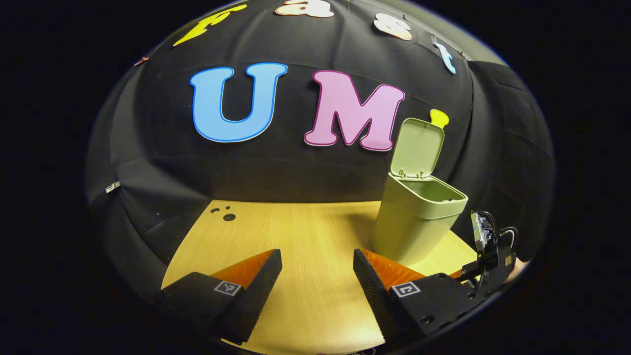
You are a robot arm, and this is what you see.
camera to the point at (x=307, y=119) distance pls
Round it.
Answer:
The point at (x=307, y=119) has a depth from the camera of 19 inches.
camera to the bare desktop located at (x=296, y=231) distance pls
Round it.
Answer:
The bare desktop located at (x=296, y=231) has a depth from the camera of 21 inches.
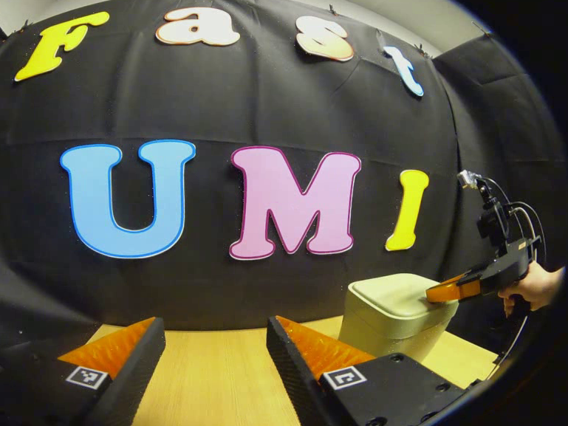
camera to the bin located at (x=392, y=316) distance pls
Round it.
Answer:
The bin located at (x=392, y=316) has a depth from the camera of 13 inches.
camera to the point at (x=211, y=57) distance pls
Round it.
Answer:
The point at (x=211, y=57) has a depth from the camera of 20 inches.
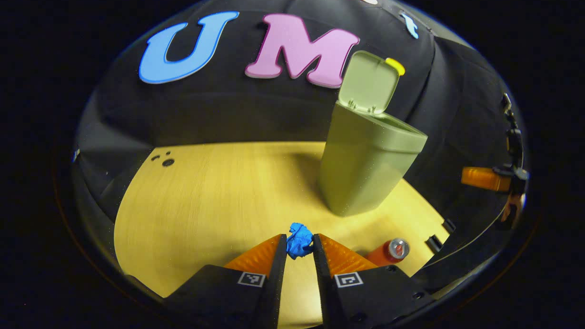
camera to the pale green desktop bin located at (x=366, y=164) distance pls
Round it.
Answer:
The pale green desktop bin located at (x=366, y=164) has a depth from the camera of 11 inches.
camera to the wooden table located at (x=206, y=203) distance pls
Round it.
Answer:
The wooden table located at (x=206, y=203) has a depth from the camera of 14 inches.
